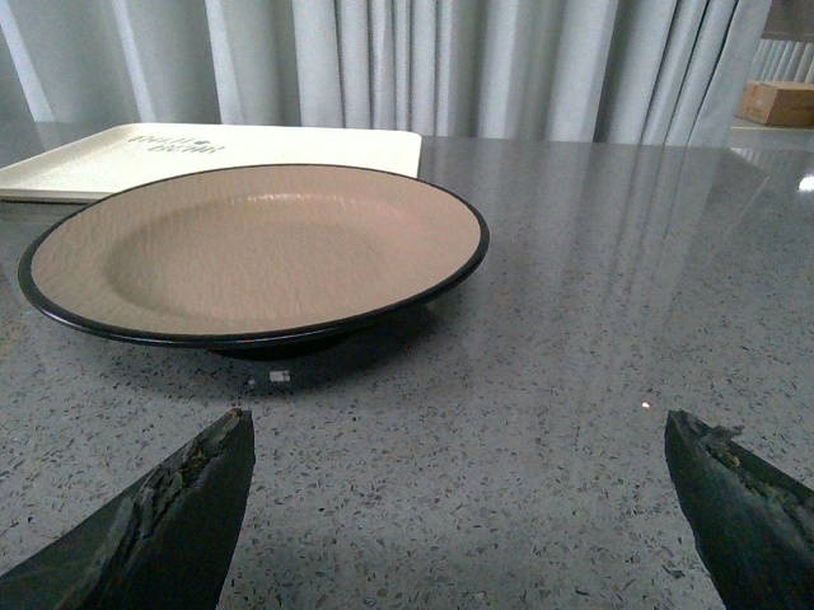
Q: In image terms, is the plate at <261, 254> left of the end effector? Yes or no?
A: Yes
Q: How much approach distance remains between the fingertips and the plate at <261, 254>?
A: 0.199m
